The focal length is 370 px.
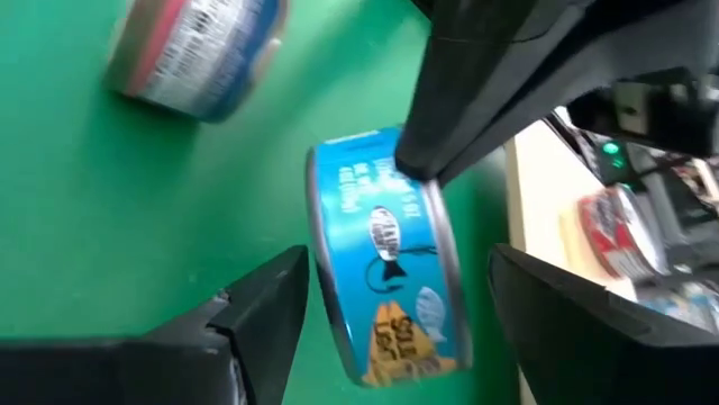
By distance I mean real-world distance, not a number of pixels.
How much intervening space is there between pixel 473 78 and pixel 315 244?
5.6cm

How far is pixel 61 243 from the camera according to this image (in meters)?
0.126

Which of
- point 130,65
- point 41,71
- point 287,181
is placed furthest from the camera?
point 287,181

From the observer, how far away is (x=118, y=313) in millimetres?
129

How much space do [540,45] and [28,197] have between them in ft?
0.543

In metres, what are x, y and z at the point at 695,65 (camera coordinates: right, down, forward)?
(0.088, -0.035, 0.095)

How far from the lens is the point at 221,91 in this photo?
0.134 meters

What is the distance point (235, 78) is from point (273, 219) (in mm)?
76

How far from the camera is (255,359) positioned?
7.0cm

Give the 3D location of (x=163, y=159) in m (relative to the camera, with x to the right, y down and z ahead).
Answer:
(-0.086, -0.019, 0.160)

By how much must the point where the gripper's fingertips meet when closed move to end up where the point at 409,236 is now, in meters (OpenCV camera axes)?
(0.002, -0.010, -0.018)

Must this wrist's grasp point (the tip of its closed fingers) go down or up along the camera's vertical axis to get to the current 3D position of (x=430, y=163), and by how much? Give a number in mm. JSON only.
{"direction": "up", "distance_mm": 28}

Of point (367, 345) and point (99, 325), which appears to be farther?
point (99, 325)

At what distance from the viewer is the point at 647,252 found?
0.312 meters

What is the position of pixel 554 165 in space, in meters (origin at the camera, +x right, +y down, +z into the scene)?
(0.182, -0.033, 0.341)

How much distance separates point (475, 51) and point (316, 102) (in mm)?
164

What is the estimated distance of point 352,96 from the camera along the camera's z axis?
0.265 metres

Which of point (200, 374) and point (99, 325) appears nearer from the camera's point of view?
point (200, 374)

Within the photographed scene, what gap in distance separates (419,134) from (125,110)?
135 millimetres

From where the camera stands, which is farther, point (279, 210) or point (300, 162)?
point (300, 162)

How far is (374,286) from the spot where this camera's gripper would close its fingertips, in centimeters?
1.9

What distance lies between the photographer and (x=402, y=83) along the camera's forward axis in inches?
12.61

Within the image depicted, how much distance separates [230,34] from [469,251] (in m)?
0.230

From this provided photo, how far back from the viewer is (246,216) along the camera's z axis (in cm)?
17.5

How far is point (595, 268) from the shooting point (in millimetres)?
314

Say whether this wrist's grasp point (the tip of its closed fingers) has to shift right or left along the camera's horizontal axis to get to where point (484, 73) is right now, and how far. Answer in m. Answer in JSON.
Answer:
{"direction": "right", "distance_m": 0.018}

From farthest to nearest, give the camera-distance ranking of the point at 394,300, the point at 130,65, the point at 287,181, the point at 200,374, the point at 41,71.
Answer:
the point at 287,181, the point at 41,71, the point at 130,65, the point at 394,300, the point at 200,374
